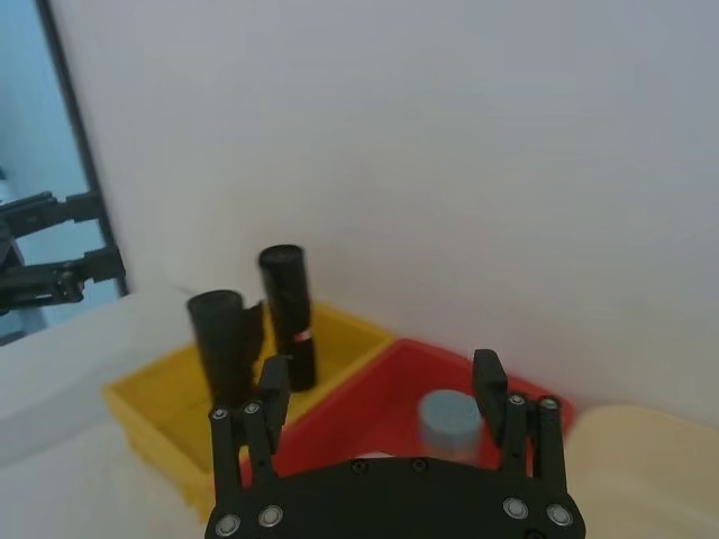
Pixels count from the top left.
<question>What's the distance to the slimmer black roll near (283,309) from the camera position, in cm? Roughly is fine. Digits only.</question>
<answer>44</answer>
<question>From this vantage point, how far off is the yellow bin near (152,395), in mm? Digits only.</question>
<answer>441</answer>
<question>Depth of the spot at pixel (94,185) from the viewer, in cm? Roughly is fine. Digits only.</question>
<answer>78</answer>
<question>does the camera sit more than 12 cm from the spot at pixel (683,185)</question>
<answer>yes</answer>
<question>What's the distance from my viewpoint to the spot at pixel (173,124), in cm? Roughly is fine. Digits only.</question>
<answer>60</answer>
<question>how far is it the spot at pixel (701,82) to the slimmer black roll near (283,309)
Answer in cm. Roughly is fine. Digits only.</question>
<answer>37</answer>
